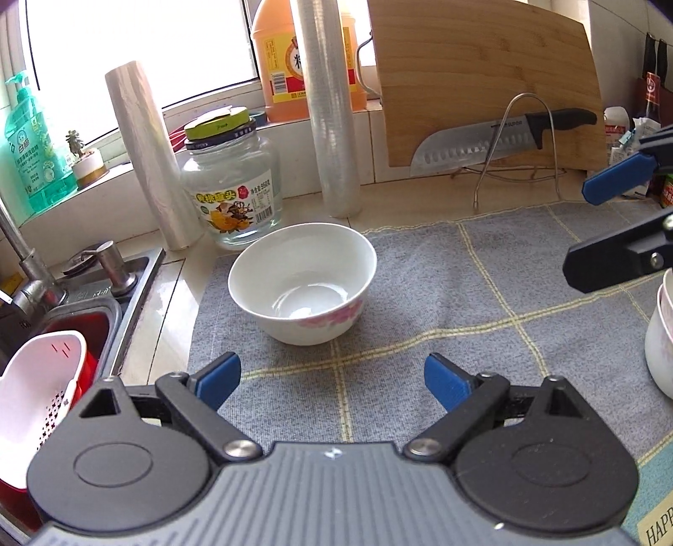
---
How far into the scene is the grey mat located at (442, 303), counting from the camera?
0.238 m.
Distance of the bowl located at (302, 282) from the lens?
0.275 m.
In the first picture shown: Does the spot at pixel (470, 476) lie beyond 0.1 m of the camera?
No.
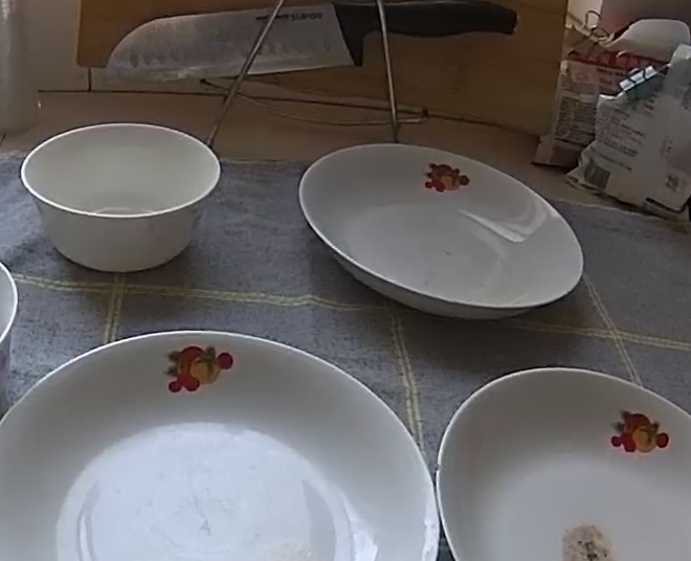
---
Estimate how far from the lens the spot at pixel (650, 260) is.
0.564 m.
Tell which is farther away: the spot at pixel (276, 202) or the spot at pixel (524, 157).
The spot at pixel (524, 157).
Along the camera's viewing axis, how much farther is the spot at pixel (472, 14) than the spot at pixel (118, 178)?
0.070 m.
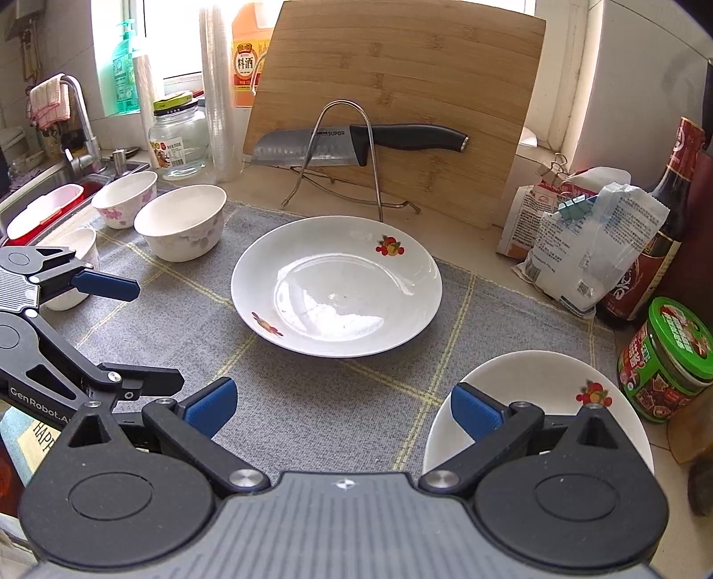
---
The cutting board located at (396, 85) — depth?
0.299 m.
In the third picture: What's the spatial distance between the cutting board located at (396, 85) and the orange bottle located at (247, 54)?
0.287 m.
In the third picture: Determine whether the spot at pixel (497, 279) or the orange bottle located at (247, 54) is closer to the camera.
The spot at pixel (497, 279).
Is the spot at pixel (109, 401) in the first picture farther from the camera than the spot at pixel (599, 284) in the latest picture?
No.
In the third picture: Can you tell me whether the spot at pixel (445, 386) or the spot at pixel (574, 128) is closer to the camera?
The spot at pixel (445, 386).
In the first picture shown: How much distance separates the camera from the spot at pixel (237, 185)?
0.292 m.
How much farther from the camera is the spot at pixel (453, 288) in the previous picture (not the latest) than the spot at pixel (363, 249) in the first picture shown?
0.234 m.
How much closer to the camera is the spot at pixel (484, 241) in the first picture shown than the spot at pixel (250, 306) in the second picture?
0.133 m.
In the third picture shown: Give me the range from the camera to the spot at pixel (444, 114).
0.286 m.
